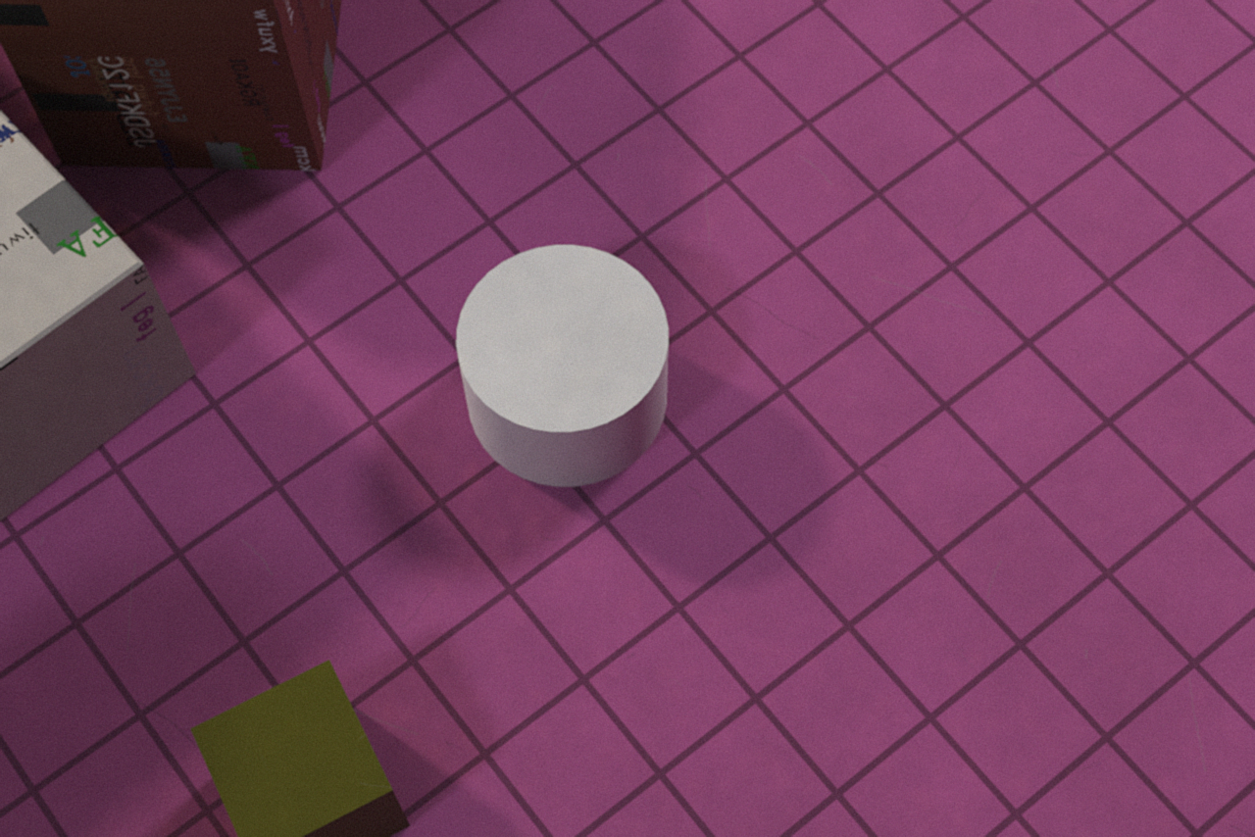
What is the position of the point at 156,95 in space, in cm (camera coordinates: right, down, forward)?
(-11.0, -7.5, 42.8)

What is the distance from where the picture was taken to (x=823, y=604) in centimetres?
40.6

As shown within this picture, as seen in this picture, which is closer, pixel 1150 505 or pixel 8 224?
pixel 8 224

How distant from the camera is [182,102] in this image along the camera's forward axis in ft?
1.412

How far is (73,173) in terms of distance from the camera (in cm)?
45.6

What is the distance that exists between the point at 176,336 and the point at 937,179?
187mm

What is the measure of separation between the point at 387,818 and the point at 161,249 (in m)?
0.157

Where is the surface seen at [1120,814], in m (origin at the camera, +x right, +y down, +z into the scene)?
(0.103, 0.083, 0.385)

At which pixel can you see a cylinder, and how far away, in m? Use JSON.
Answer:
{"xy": [564, 365], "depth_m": 0.399}

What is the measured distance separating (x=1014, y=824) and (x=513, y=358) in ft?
0.475

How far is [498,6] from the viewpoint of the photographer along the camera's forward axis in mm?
478

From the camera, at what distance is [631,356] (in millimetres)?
400

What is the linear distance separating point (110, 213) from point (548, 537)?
5.46 inches

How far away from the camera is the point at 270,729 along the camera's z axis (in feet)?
1.193

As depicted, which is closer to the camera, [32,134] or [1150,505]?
[1150,505]

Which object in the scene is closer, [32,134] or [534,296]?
[534,296]

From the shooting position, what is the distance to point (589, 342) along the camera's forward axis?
0.402 metres

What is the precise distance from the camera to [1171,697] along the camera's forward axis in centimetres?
39.6
